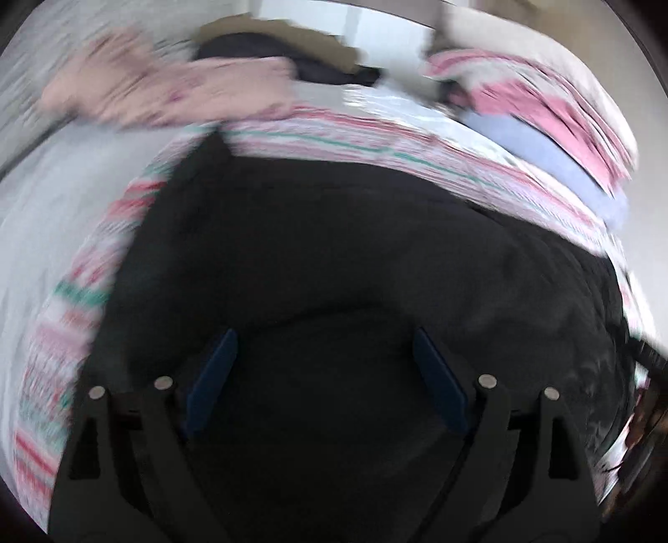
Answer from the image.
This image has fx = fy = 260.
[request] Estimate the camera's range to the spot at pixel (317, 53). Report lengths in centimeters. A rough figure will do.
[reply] It's about 59 cm away.
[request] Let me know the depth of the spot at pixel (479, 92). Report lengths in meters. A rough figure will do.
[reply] The camera is 0.47 m from the spot at pixel (479, 92).
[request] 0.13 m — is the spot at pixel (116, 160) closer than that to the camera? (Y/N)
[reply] N.
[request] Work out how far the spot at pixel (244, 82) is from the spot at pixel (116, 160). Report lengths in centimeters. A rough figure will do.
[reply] My estimate is 25 cm.
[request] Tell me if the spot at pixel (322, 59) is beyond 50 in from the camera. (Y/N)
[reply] N.
